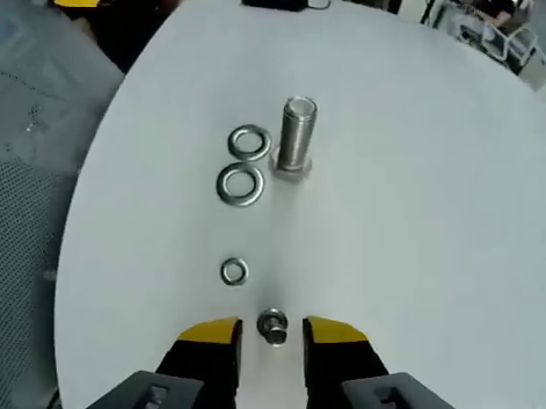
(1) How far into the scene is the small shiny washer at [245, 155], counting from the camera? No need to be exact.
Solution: Around 196 mm
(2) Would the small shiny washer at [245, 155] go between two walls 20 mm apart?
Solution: No
